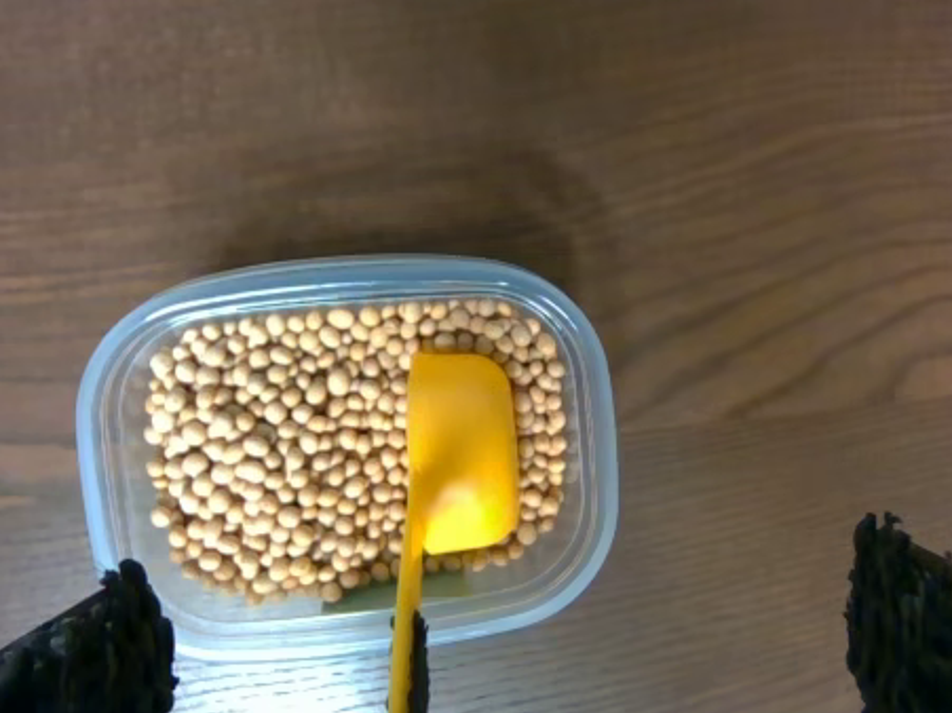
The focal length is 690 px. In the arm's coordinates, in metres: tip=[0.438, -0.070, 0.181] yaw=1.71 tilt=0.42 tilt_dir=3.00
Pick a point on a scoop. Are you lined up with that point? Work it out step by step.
Scoop: pixel (459, 412)
Where the gripper would land: (437, 472)
Gap right in the picture ≈ 0.007 m
Gap up in the picture ≈ 0.018 m
Picture right, in the arm's axes = (cos(yaw), sin(yaw)) = (cos(1.71), sin(1.71)) = (-0.139, 0.990)
Picture up, in the arm's axes = (-sin(yaw), cos(yaw)) = (-0.990, -0.139)
Move = gap right × picture right + gap up × picture up = 0.007 × (-0.139, 0.990) + 0.018 × (-0.990, -0.139) = (-0.019, 0.004) m
New position = tip + move = (0.438, -0.070) + (-0.019, 0.004) = (0.419, -0.066) m
Length of the move = √((-0.019)² + 0.004²) = 0.019 m
Lined up (within 0.02 m)? 0.019 < 0.02, so yes
